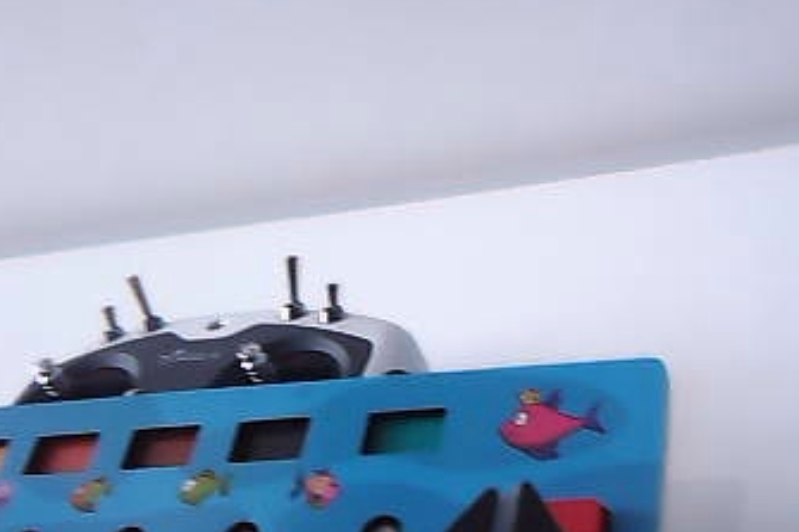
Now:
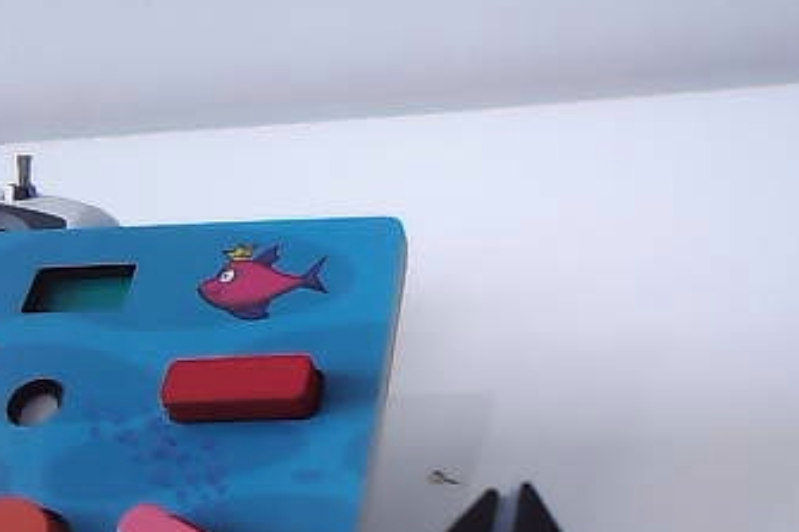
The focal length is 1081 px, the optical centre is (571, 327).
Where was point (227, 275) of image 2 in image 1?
[522, 417]
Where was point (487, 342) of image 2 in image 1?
[736, 425]
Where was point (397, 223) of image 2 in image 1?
[659, 363]
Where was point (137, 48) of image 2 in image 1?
[394, 130]
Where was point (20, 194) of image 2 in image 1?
[332, 316]
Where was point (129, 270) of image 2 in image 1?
[441, 413]
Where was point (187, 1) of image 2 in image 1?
[435, 85]
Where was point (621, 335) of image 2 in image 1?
out of view
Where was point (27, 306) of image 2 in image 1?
[364, 448]
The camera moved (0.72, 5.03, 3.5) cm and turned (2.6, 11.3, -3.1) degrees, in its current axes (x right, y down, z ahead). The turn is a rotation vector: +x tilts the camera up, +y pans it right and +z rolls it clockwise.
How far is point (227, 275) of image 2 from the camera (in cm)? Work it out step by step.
In image 1: (522, 417)
Lens distortion: small
Corrected for the turn = (522, 417) rotated by (-2.6, -11.3, 3.1) degrees = (296, 461)
Shift in y = 461 - 275 = 186 px
Pixels from centre = 461 - 327 = 134 px
Depth = (focal length * move down - pixels from centre * move ahead) / shift = (1081 * 5.03 - 134 * 3.5) / 186 = (5437.43 - 469) / 186 = 4968.43 / 186 = 26.7 cm
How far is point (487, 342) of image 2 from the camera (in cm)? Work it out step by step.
In image 1: (736, 425)
Lens distortion: small
Corrected for the turn = (736, 425) rotated by (-2.6, -11.3, 3.1) degrees = (515, 477)
Shift in y = 477 - 342 = 135 px
Pixels from centre = 477 - 327 = 150 px
Depth = (focal length * move down - pixels from centre * move ahead) / shift = (1081 * 5.03 - 150 * 3.5) / 135 = (5437.43 - 525) / 135 = 4912.43 / 135 = 36.4 cm
